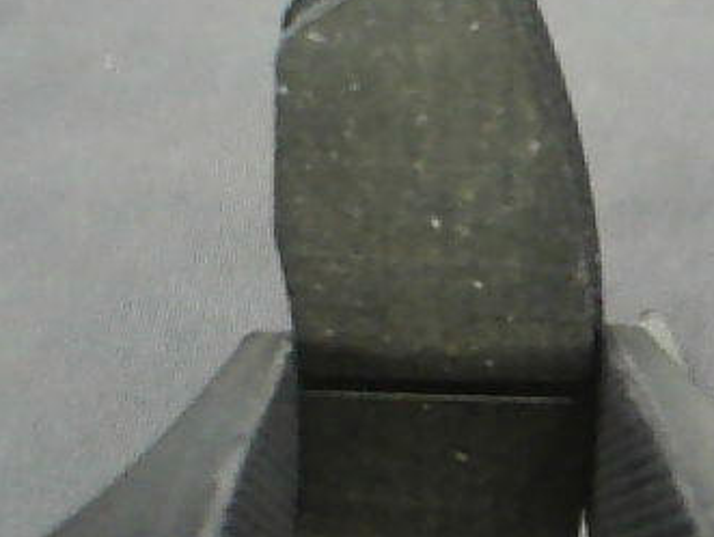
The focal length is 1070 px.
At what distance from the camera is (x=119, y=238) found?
1.635 ft

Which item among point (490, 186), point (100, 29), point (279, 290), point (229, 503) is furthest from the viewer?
point (100, 29)

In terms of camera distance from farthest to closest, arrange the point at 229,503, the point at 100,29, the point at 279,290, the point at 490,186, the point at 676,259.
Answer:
the point at 100,29
the point at 279,290
the point at 676,259
the point at 490,186
the point at 229,503

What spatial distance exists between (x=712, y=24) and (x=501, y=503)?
1.478ft

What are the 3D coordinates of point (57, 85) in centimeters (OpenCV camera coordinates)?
(-16.4, -10.1, 59.4)

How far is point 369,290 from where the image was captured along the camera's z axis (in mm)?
115

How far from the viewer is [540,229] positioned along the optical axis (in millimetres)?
111

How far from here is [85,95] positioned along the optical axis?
582mm

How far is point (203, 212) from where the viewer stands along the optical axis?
0.499 meters

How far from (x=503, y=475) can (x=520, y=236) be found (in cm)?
2.8

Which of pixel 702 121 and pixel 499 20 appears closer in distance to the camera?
pixel 499 20

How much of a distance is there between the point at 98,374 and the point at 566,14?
293 millimetres

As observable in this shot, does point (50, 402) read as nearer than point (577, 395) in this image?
No

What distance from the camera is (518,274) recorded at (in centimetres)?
11.3

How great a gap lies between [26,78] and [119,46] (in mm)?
53

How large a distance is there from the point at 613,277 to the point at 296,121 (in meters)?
0.331

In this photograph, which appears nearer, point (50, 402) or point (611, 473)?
point (611, 473)

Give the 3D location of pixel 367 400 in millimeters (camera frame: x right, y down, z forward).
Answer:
(1, 14, 119)

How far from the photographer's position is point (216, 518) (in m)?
0.086

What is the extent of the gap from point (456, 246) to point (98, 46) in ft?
1.771

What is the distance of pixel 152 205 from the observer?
50.8cm

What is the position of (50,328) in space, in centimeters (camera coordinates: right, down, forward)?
(-12.8, 2.4, 46.9)

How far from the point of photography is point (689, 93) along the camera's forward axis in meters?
0.483
